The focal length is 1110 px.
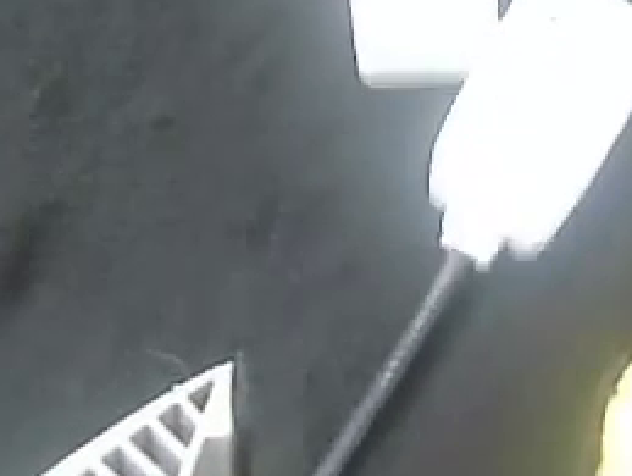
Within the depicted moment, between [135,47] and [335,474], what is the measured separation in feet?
0.345

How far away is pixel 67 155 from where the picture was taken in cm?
24.4

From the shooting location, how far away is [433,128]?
241mm

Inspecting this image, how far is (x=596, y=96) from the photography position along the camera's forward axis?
0.225 m

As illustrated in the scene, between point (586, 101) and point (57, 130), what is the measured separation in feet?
0.375

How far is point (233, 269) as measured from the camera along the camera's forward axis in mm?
234

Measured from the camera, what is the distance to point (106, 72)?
25.0cm

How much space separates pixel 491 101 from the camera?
226mm

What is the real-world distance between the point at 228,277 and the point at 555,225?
0.225 ft

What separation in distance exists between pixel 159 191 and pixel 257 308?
3.4 centimetres

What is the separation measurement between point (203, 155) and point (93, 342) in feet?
0.153

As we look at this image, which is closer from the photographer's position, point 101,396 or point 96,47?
point 101,396

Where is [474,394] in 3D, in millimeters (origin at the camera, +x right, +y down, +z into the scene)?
(32, 32, 224)

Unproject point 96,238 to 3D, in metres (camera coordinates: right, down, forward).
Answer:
(-0.047, 0.000, 0.238)

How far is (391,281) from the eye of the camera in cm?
23.2

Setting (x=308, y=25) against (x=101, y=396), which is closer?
(x=101, y=396)

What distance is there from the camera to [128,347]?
0.229 metres

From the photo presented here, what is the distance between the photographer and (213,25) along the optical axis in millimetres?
253

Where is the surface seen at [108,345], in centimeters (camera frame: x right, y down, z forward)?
(-4.3, 2.2, 23.0)

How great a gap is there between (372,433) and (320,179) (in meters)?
0.056
